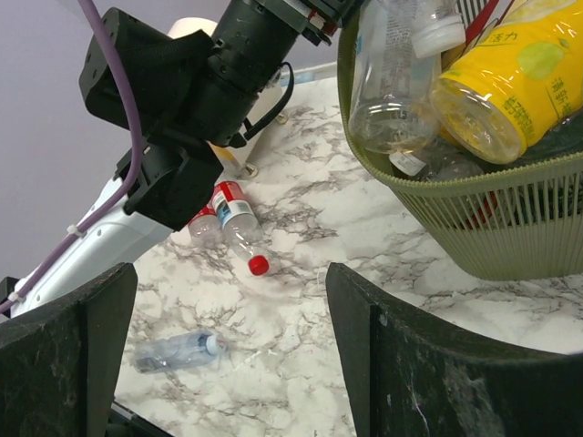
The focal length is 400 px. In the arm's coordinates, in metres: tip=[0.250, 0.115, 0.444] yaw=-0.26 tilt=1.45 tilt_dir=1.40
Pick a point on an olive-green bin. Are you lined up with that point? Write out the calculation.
Olive-green bin: pixel (526, 222)
Going straight down, the gripper lands at: (451, 392)
Gap right in the picture ≈ 0.116 m
Gap up in the picture ≈ 0.091 m
Picture right, in the arm's axes = (cos(yaw), sin(yaw)) = (cos(-0.26), sin(-0.26)) = (0.966, -0.257)
Picture up, in the arm's axes = (-sin(yaw), cos(yaw)) = (0.257, 0.966)
Move = gap right × picture right + gap up × picture up = 0.116 × (0.966, -0.257) + 0.091 × (0.257, 0.966) = (0.135, 0.058) m
Target = tip + move = (0.250, 0.115) + (0.135, 0.058) = (0.385, 0.173) m
Length of the move = √(0.135² + 0.058²) = 0.147 m
Lined up (within 0.02 m)? 0.147 ≥ 0.02, so no
